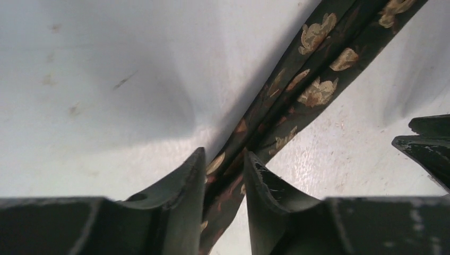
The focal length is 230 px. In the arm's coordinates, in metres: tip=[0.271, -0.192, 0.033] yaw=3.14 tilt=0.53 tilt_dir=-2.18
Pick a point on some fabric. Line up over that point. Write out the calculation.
Fabric: pixel (351, 27)
Where the gripper would land: (214, 140)
Offset right in the picture ≈ 0.095 m
Offset up in the picture ≈ 0.074 m
Picture right, in the arm's axes = (cos(yaw), sin(yaw)) = (cos(3.14), sin(3.14)) = (-1.000, 0.002)
Picture up, in the arm's axes = (-sin(yaw), cos(yaw)) = (-0.002, -1.000)
Move = offset right · picture right + offset up · picture up = 0.095 · (-1.000, 0.002) + 0.074 · (-0.002, -1.000) = (-0.095, -0.074) m
Goal = tip + move = (0.271, -0.192) + (-0.095, -0.074) = (0.176, -0.266) m
Distance to move = √((-0.095)² + (-0.074)²) = 0.120 m
Lined up to begin with (within 0.02 m)? 0.120 ≥ 0.02, so no
